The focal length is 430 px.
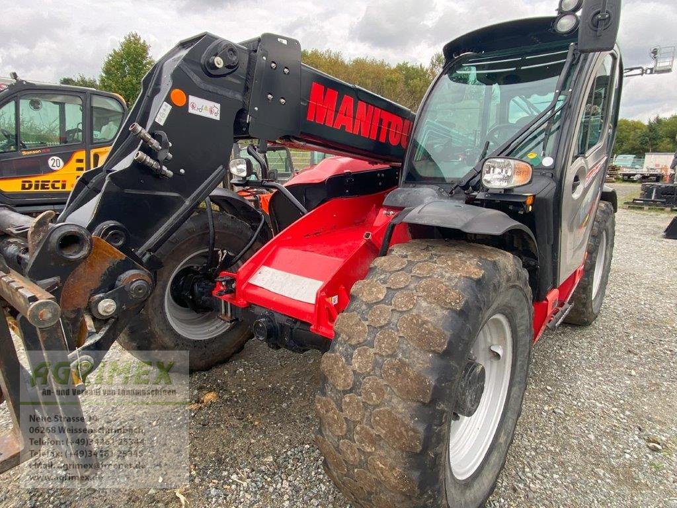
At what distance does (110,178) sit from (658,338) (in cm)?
495

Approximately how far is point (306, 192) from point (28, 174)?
6681mm

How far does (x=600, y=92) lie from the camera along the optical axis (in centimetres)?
290

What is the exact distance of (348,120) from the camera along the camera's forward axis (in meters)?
2.71

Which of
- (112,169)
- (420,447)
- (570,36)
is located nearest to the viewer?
(420,447)

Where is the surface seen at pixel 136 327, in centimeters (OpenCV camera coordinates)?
(-132, 48, 283)

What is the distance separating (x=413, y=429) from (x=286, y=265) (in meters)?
1.23

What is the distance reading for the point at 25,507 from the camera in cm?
208

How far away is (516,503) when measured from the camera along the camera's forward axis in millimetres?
2213

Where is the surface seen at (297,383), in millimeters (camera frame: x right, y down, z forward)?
(-302, 949, 3158)

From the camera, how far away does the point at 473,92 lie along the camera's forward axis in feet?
9.48

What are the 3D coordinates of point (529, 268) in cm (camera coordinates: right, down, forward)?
(114, 8, 258)

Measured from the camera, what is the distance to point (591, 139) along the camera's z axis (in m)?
2.95

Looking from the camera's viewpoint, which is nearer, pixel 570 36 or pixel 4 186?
pixel 570 36

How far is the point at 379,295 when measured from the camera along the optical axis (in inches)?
70.5

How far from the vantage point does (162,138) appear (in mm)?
2059

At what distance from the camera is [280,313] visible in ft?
7.76

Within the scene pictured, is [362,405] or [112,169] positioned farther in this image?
[112,169]

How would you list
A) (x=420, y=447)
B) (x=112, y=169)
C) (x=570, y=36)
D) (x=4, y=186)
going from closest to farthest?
(x=420, y=447) < (x=112, y=169) < (x=570, y=36) < (x=4, y=186)

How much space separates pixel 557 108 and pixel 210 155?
6.53 feet

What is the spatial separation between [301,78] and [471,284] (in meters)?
1.47

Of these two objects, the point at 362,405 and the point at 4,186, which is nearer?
the point at 362,405

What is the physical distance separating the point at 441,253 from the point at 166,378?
232 cm
